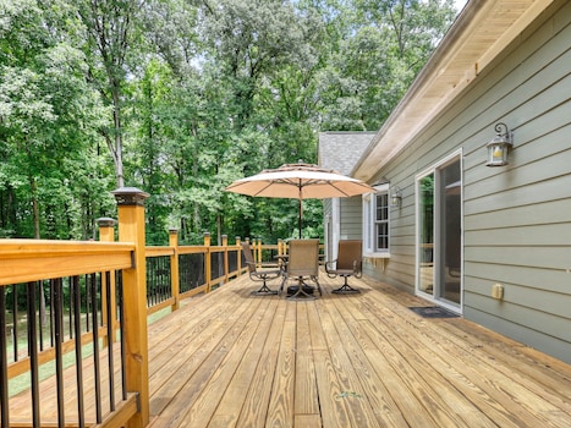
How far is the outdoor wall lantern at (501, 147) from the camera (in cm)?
317.8
